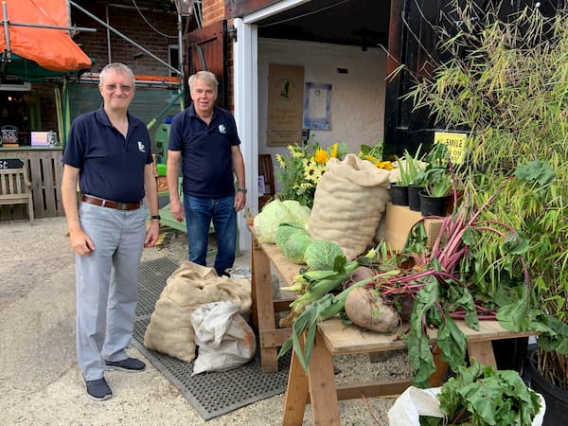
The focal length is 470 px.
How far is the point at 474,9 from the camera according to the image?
2580 millimetres

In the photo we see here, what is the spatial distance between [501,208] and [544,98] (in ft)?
1.38

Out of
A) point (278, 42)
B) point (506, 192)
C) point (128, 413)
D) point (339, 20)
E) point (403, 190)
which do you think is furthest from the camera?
point (278, 42)

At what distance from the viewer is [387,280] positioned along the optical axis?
5.77ft

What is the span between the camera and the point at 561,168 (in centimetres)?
165

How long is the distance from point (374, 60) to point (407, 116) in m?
5.08

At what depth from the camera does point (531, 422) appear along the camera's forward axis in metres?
1.51

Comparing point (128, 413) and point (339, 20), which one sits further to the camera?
point (339, 20)

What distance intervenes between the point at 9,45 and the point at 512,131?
258 inches

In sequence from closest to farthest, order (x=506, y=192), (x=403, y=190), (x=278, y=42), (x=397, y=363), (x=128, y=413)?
1. (x=506, y=192)
2. (x=403, y=190)
3. (x=128, y=413)
4. (x=397, y=363)
5. (x=278, y=42)

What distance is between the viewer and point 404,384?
2.39 m

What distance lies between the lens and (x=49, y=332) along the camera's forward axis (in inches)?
142

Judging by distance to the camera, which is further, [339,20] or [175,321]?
[339,20]

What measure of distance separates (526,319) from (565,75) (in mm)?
867

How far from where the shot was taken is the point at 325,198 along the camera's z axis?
229 centimetres

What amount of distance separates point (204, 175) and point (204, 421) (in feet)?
6.15

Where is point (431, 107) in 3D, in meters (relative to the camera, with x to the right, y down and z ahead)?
(0.84, -0.60, 2.71)

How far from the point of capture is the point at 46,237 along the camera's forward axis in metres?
6.39

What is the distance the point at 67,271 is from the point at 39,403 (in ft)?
8.35

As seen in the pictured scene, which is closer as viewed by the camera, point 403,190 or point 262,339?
point 403,190

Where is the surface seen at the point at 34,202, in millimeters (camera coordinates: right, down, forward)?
(-3849, -168, 7324)

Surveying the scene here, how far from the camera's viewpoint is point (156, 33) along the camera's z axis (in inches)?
405

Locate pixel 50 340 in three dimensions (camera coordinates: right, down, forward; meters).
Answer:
(-1.72, 0.94, 3.49)
